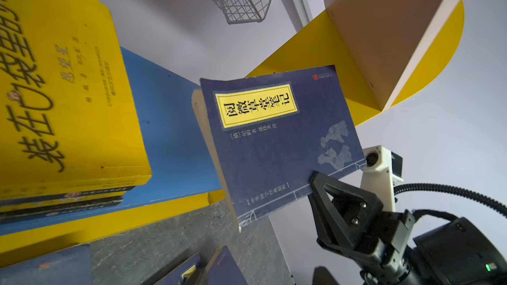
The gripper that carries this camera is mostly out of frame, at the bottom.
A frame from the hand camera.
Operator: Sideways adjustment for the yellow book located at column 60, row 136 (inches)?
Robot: left by 4.5 in
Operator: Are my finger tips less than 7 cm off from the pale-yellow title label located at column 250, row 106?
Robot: no
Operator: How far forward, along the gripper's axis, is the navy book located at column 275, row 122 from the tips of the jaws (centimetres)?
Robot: approx. 12.4 cm
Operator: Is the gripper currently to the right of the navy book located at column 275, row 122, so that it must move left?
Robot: no
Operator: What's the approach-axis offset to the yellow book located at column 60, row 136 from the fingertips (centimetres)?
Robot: approx. 4.7 cm
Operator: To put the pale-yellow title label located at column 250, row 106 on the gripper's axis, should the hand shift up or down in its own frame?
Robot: up
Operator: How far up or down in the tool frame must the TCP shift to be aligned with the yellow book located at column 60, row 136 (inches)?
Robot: up by 2.1 in
